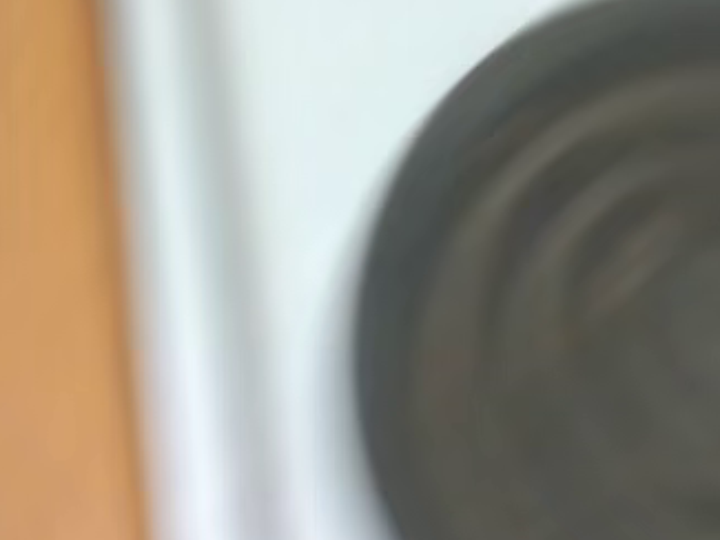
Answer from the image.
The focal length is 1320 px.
Point (43, 291) — depth?
1) 48.8 cm
2) 16.4 cm
3) 23.6 cm
4) 33.9 cm
-> 4
What's the camera depth reading for point (528, 140)?
1) 16.5 cm
2) 23.5 cm
3) 33.4 cm
4) 47.5 cm
-> 3
Checking: how far is point (528, 140) from point (149, 74)?
1) 20.1 cm
2) 39.5 cm
3) 10.2 cm
4) 77.7 cm
-> 3
how far away is point (149, 74) from the camera in this shot
1) 21.8 cm
2) 35.2 cm
3) 56.8 cm
4) 91.8 cm
-> 2
What distance is point (65, 494) from the camera at?
1) 32.7 cm
2) 16.6 cm
-> 1
How far are point (12, 105) and point (65, 494) from each other?
1) 10.2 cm
2) 6.7 cm
-> 1
